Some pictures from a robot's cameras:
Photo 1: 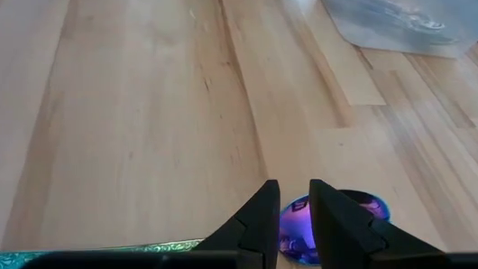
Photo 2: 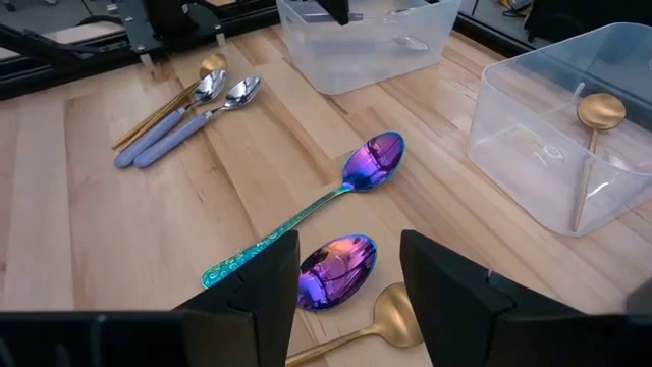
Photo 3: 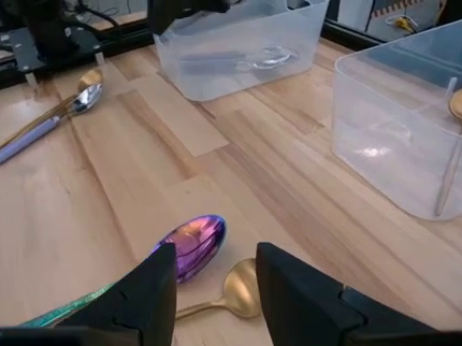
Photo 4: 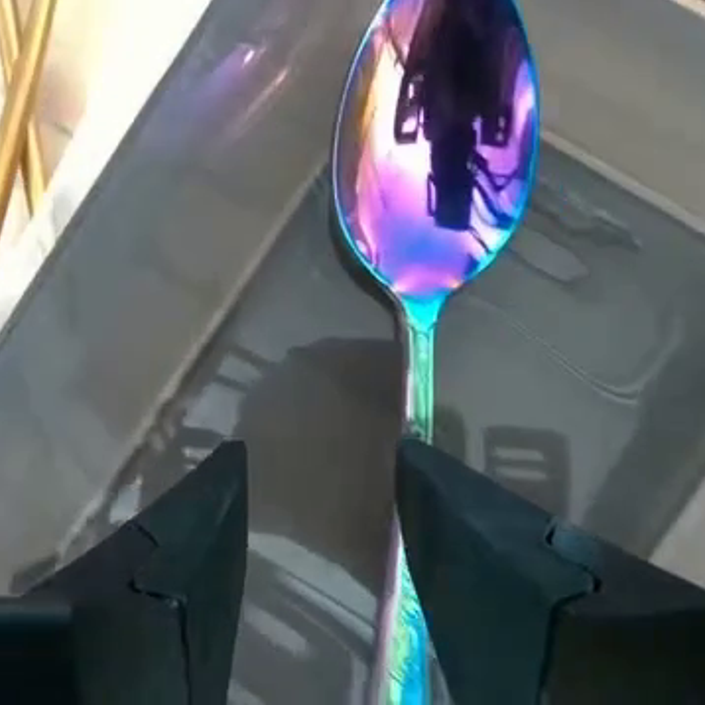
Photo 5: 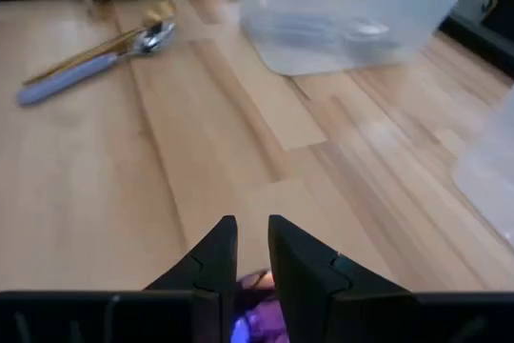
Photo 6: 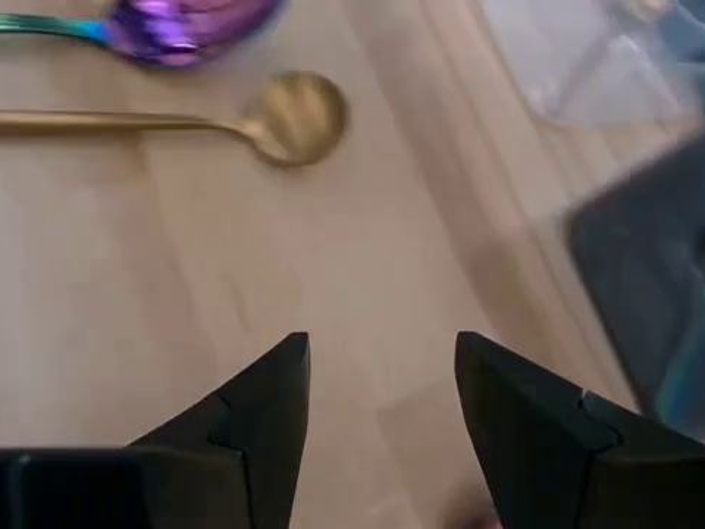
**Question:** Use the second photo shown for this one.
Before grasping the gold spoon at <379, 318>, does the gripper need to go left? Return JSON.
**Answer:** {"result": false}

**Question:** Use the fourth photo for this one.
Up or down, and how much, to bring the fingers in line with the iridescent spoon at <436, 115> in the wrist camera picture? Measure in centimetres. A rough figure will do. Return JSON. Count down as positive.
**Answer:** {"down_cm": -6}

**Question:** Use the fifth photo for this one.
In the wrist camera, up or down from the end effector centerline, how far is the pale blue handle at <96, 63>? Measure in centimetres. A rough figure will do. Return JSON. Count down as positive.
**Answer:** {"down_cm": -5}

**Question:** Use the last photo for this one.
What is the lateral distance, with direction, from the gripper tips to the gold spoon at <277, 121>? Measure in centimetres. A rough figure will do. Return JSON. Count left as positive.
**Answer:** {"left_cm": 4}

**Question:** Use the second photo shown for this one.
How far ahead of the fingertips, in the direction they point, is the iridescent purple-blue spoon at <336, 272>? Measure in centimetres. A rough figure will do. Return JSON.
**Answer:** {"result_cm": 9}

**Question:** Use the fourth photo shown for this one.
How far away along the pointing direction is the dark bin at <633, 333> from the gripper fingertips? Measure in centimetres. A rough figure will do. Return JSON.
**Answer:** {"result_cm": 5}

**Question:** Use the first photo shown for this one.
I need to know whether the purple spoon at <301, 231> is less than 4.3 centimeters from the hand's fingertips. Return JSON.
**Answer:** {"result": false}

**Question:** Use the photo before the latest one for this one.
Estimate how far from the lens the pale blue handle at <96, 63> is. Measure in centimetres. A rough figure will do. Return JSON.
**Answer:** {"result_cm": 28}

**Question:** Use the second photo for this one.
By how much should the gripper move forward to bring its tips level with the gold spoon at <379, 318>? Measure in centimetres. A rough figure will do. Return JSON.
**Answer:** {"result_cm": 7}

